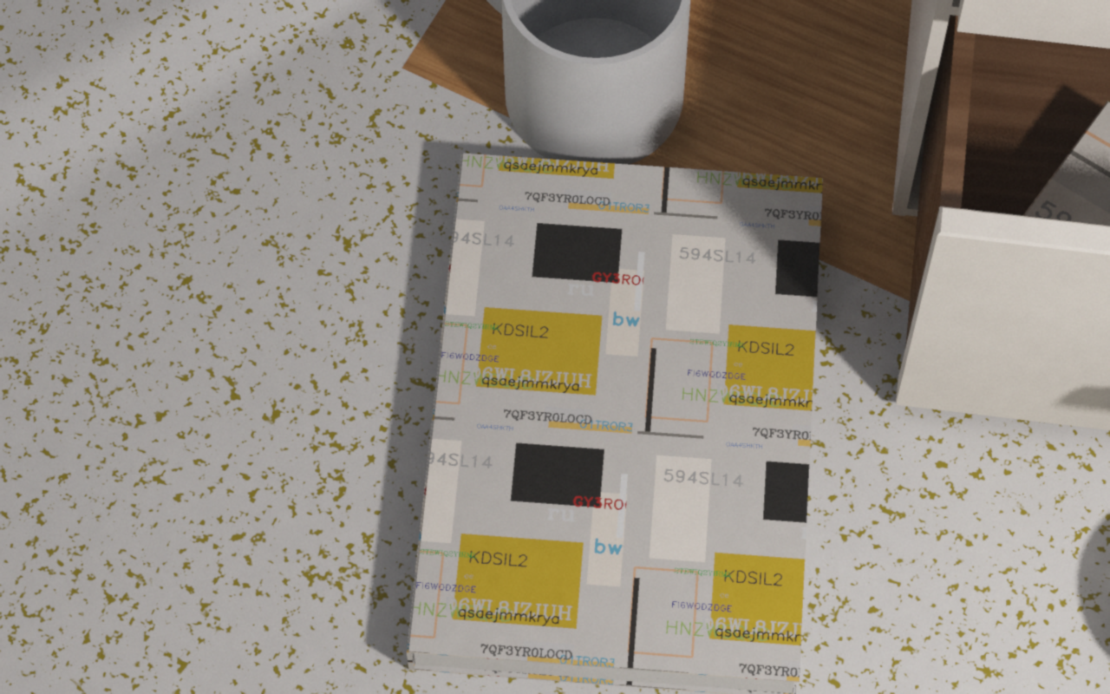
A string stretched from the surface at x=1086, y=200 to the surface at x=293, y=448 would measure 34 centimetres.
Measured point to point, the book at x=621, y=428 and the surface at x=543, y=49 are 16 centimetres apart.
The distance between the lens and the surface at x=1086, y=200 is 120 centimetres.
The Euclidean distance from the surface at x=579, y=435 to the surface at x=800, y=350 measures 10 centimetres.
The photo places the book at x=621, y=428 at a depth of 117 centimetres.
